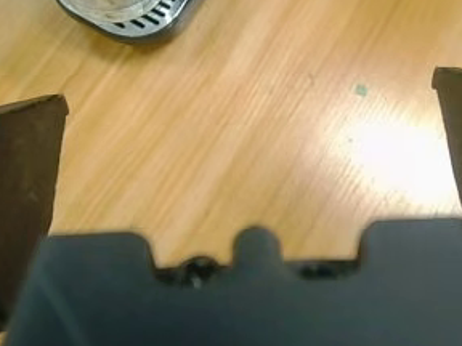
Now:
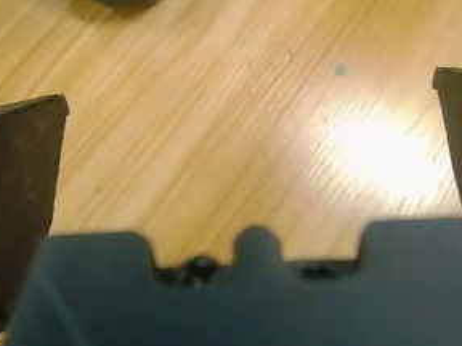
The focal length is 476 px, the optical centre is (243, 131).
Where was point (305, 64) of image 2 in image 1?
[326, 87]
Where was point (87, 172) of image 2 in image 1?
[121, 209]
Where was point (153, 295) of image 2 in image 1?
on the gripper
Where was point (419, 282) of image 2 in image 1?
on the gripper
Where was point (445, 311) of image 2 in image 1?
on the gripper
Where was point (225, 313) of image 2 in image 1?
on the gripper
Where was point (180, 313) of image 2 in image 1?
on the gripper
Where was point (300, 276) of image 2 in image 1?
on the gripper
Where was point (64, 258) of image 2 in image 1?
on the gripper
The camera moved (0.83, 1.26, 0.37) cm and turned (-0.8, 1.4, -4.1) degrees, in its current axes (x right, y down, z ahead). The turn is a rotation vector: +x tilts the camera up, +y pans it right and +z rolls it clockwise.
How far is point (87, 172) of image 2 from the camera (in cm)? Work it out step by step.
Match in image 1: (121, 209)
Lens distortion: small
Without the rotation = (121, 209) rotated by (0.8, -1.4, 4.1) degrees = (104, 193)
Parallax in y = 193 - 172 = 21 px
Pixels from centre = 193 - 131 = 62 px
Depth = (focal length × move down - pixels from centre × move ahead) / parallax = (476 × 1.26 - 62 × 0.37) / 21 = (599.76 - 22.94) / 21 = 576.82 / 21 = 27.5 cm
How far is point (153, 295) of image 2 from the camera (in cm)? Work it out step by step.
Match in image 1: it moves with the camera, so can't triangulate
Depth ≈ 5.2 cm
